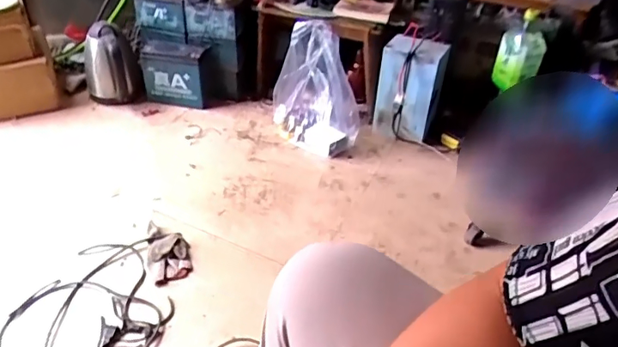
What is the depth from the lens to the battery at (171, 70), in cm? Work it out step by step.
Edge pixels: (139, 63), (211, 63)
Physical size parallel to the image plane ~ 21.6 cm
Apparent size = 211 - 139 = 72 px
Focal length ~ 510 px
Distance = focal length * physical size / apparent size = 510 * 21.6 / 72 = 153.0 cm
